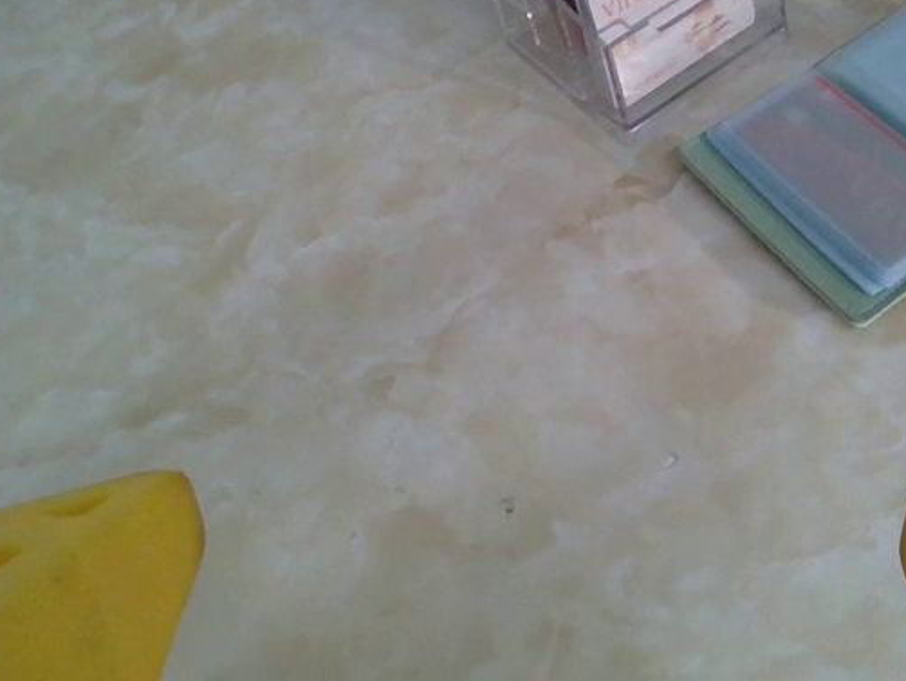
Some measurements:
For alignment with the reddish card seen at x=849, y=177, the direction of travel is right.
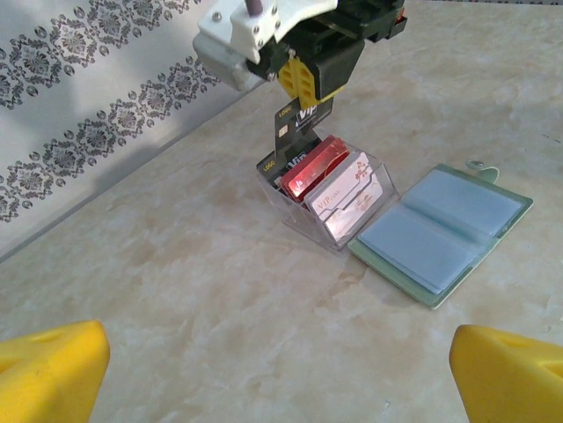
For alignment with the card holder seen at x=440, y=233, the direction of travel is right.
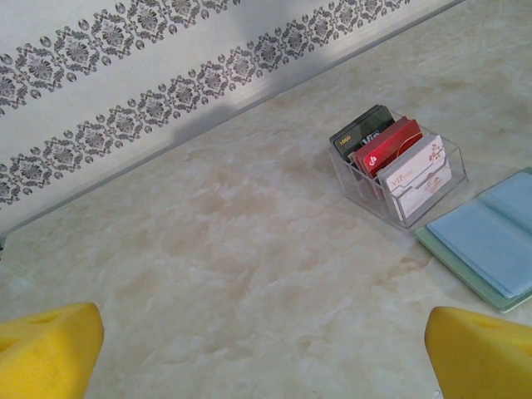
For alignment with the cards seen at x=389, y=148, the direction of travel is right.
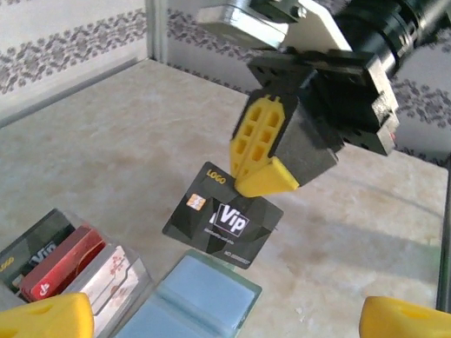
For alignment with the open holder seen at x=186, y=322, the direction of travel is left.
